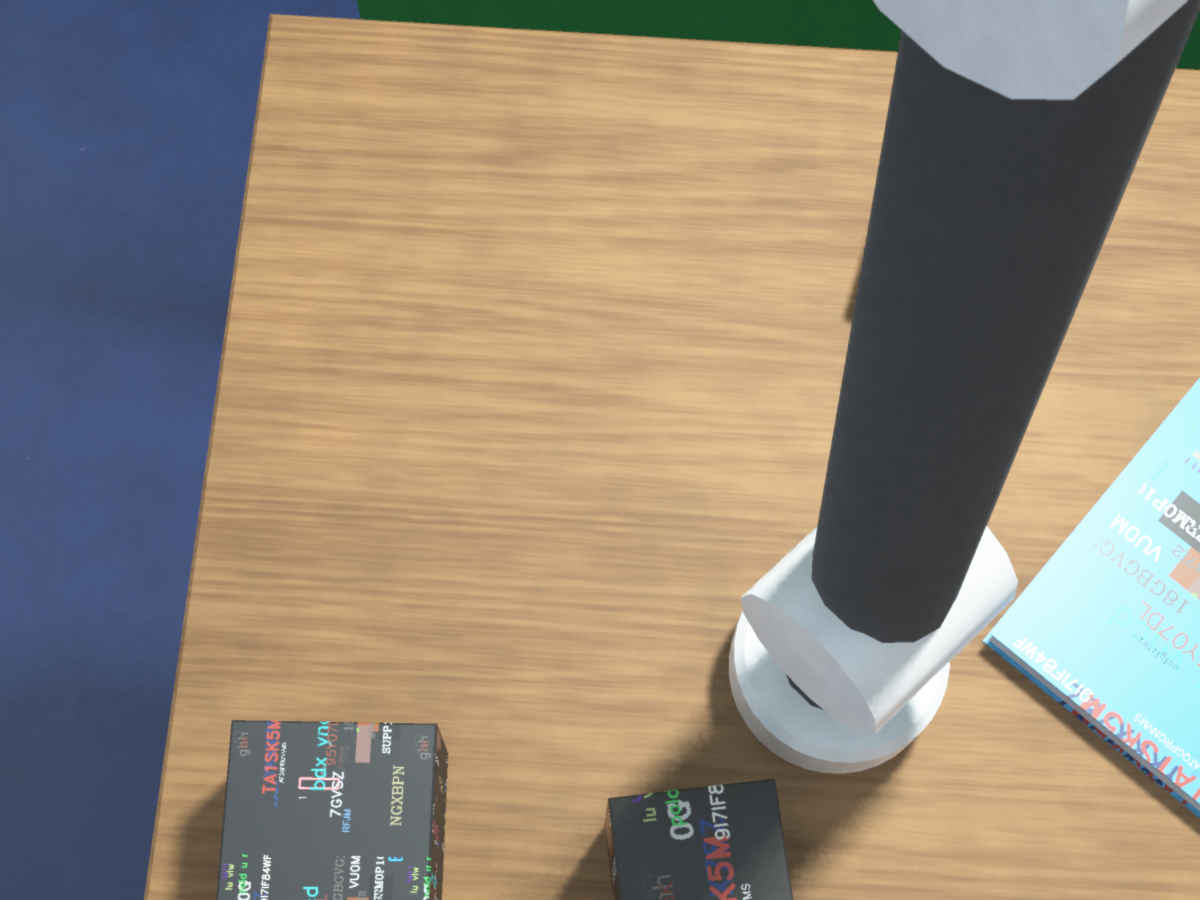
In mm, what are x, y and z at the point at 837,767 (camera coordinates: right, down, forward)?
(96, 128, 719)

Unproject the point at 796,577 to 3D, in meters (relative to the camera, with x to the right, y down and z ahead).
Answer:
(0.068, 0.044, 0.613)

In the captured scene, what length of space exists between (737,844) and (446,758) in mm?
137

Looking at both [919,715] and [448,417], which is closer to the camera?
[919,715]

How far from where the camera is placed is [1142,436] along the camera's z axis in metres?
0.79

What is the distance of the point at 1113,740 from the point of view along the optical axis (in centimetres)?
74.1

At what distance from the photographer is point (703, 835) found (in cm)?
65.2

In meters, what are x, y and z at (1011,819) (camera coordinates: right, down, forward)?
(0.169, 0.152, 0.731)

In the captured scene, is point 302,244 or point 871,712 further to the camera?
point 302,244

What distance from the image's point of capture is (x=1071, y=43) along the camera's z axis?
0.875 feet

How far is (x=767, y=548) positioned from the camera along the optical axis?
76.8 cm

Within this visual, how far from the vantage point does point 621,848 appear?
0.65 m

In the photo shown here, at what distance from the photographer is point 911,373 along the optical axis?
0.42 metres

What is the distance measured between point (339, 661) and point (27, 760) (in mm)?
1032

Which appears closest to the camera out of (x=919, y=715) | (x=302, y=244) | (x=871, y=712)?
(x=871, y=712)

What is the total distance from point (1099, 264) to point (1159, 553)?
0.14m

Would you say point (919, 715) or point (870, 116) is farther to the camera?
point (870, 116)

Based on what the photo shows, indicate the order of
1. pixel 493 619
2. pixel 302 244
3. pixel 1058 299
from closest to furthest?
pixel 1058 299 → pixel 493 619 → pixel 302 244

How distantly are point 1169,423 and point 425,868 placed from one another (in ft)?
1.23

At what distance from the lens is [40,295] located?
1825mm

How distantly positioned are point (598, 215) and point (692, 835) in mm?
303

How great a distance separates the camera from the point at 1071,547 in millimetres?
755

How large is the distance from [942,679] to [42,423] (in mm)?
1276
